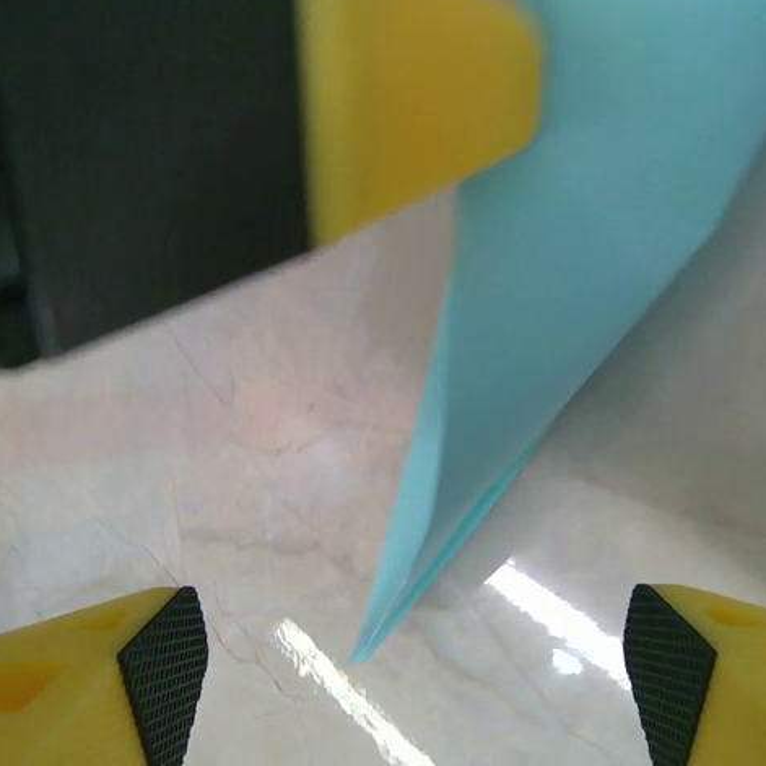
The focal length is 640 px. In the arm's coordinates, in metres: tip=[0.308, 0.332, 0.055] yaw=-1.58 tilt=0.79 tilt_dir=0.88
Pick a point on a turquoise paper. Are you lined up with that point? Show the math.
Turquoise paper: at (669, 78)
Going straight down, the gripper lands at: (548, 553)
Error right in the image ≈ 0.031 m
Error up in the image ≈ 0.076 m
Image right, in the arm's axes = (cos(yaw), sin(yaw)) = (cos(-1.58), sin(-1.58)) = (-0.009, -1.000)
Image up, in the arm's axes = (-sin(yaw), cos(yaw)) = (1.000, -0.009)
Move = error right · image right + error up · image up = 0.031 · (-0.009, -1.000) + 0.076 · (1.000, -0.009) = (0.076, -0.032) m
New position = tip + move = (0.308, 0.332) + (0.076, -0.032) = (0.384, 0.300) m
Length of the move = √(0.076² + (-0.032)²) = 0.082 m
Lined up (within 0.02 m)? 0.082 ≥ 0.02, so no
